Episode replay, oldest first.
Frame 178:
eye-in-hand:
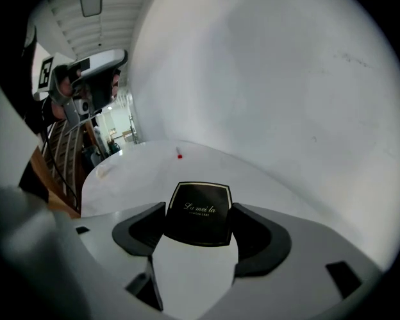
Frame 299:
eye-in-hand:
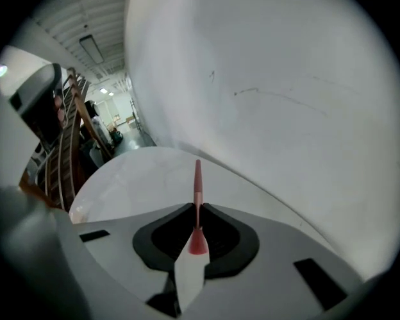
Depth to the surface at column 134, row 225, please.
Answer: Approx. 159 millimeters.
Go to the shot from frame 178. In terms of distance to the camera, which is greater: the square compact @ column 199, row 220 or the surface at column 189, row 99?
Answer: The surface at column 189, row 99.
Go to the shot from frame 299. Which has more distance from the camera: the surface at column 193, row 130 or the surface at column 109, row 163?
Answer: The surface at column 109, row 163.
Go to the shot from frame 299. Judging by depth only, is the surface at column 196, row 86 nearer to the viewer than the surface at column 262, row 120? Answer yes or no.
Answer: No.
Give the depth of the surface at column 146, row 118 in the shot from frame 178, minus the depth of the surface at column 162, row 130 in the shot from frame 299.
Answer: 639 millimeters.
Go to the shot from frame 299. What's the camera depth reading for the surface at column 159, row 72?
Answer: Approx. 313 millimeters.
